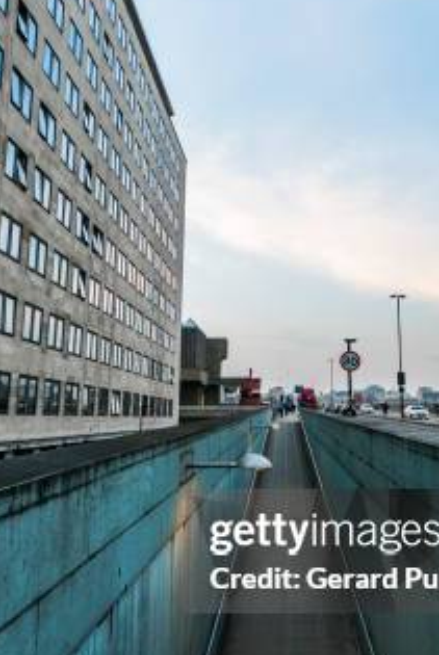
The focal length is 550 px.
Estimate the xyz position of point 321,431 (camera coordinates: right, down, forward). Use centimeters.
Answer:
(563, 571, 2929)

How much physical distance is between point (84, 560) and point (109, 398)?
36.1 meters

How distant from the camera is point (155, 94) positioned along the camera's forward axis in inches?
2164

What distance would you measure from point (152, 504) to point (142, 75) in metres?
49.4

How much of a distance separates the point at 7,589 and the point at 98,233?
36843 millimetres

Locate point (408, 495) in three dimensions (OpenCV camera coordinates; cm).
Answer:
(244, 217, 676)

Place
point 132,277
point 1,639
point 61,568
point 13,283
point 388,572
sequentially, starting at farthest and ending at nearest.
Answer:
point 132,277
point 13,283
point 388,572
point 61,568
point 1,639

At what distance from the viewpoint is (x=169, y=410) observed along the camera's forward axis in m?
62.0

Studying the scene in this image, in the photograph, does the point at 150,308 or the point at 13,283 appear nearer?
the point at 13,283

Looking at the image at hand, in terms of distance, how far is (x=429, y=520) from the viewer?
580 cm

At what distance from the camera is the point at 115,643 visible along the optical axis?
17.9 ft

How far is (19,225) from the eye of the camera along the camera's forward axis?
26.8 metres

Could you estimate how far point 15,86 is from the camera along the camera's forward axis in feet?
85.9

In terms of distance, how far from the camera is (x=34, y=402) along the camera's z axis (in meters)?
28.1

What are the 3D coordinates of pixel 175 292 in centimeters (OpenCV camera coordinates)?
(-476, -399, 6518)

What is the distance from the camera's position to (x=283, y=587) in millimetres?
16957

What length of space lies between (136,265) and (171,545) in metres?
40.9

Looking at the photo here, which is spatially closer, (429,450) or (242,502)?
(429,450)

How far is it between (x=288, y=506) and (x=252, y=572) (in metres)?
2.40

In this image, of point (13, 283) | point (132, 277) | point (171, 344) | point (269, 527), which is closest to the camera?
point (269, 527)

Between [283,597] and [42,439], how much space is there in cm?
1623

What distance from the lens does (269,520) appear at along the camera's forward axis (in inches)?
615

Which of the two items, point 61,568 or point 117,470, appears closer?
point 61,568
